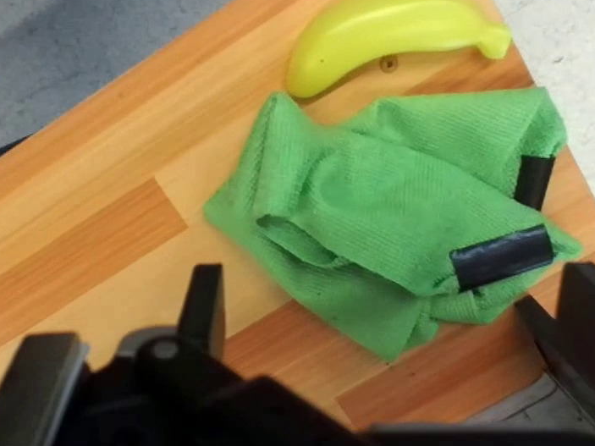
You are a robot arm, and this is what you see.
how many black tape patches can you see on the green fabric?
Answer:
two
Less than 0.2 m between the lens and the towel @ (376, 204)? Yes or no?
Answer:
No
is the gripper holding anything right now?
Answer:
No, the gripper isn't holding anything.
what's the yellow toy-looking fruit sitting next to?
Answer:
It's next to the crumpled green cloth, on the wooden surface.
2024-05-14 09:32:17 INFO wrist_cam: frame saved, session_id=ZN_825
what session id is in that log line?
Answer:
ZN_825
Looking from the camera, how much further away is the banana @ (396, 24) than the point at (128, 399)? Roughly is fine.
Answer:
0.17 m
